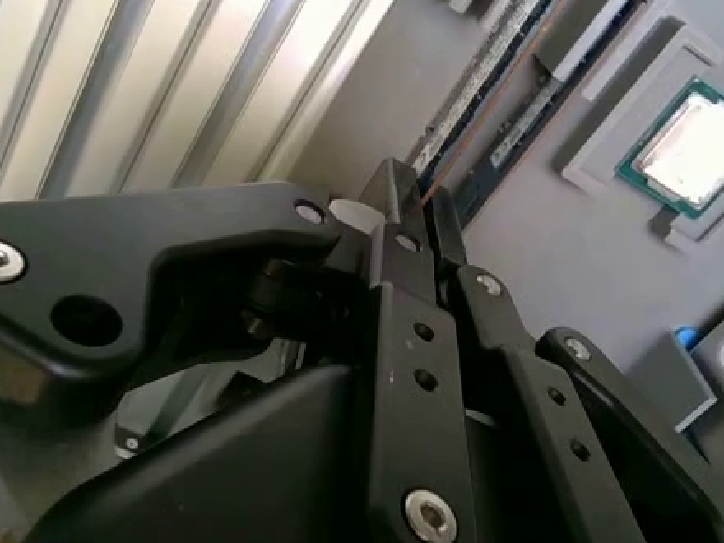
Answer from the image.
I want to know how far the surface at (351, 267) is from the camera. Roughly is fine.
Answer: 12 cm.
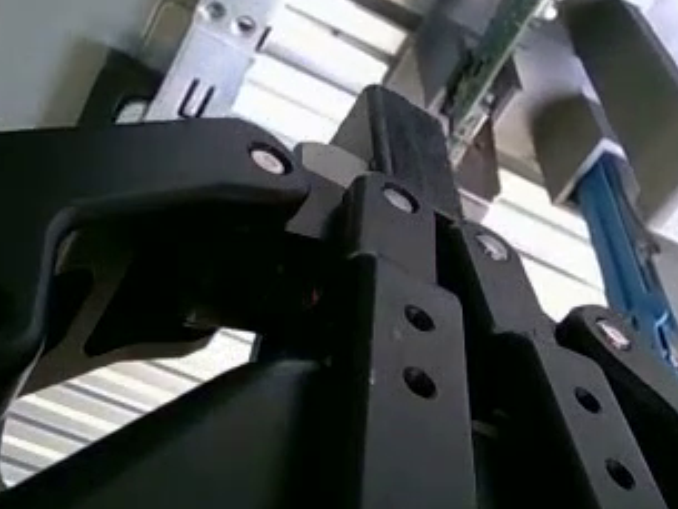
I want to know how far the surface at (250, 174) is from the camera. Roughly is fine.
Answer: 11 cm.
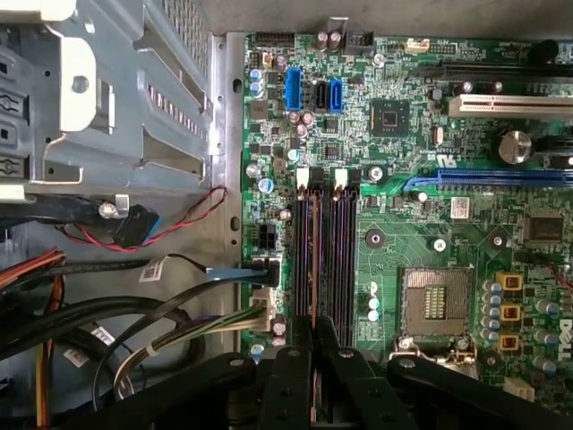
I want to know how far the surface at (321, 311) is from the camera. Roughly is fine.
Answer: 21 cm.
